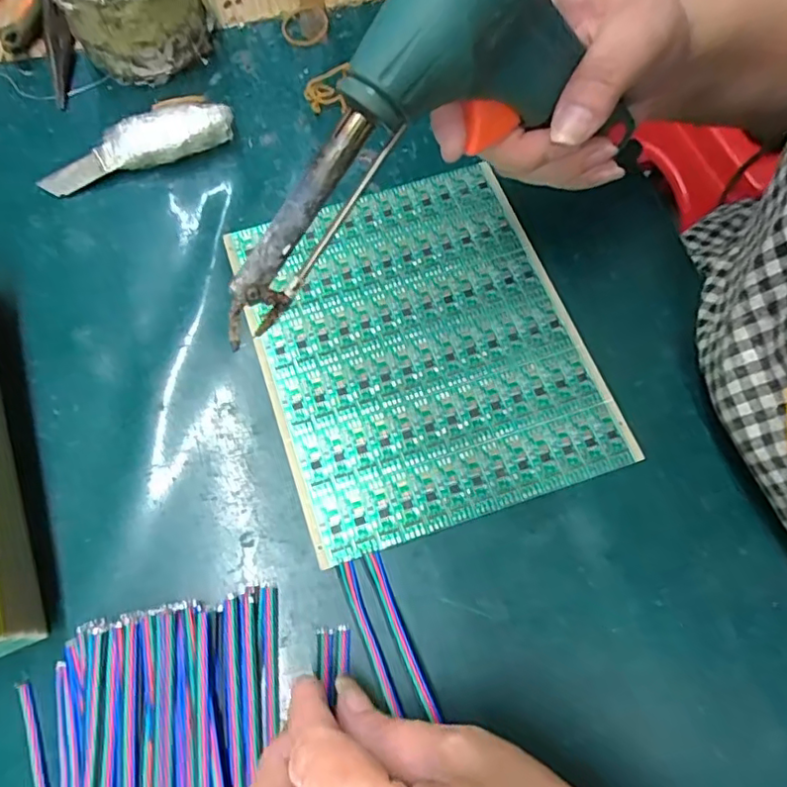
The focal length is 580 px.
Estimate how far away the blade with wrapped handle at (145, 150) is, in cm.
34.8
